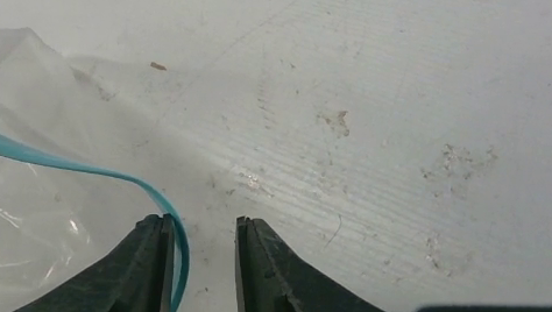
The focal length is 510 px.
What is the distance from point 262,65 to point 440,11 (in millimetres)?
106

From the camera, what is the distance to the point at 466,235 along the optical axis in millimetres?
270

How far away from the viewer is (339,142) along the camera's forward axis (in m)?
0.29

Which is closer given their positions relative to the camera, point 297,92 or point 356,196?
point 356,196

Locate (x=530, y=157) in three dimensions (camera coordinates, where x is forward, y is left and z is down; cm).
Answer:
(27.3, -12.8, 0.1)

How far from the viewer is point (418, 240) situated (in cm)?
27.4

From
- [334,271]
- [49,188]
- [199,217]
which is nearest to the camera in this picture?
[334,271]

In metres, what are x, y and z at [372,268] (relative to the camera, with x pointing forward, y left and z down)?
(0.275, -0.050, 0.060)

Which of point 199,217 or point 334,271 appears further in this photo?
point 199,217

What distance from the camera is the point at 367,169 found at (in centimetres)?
28.8

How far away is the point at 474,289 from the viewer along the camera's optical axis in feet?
0.86

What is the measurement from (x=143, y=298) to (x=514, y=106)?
24.6 centimetres

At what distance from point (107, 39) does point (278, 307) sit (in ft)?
1.01

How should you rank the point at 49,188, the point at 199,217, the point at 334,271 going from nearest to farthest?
the point at 334,271 → the point at 199,217 → the point at 49,188

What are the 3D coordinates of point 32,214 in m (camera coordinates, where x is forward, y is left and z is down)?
(0.322, 0.164, 0.040)

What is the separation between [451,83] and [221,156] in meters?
0.14

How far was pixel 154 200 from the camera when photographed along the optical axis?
30.8 cm

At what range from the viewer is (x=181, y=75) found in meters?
0.33

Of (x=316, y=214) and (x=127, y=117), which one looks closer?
(x=316, y=214)

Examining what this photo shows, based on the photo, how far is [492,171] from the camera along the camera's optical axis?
27.5 cm

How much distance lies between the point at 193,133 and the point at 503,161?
0.17 m

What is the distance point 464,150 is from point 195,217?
154 millimetres

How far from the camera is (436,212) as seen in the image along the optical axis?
0.28 m
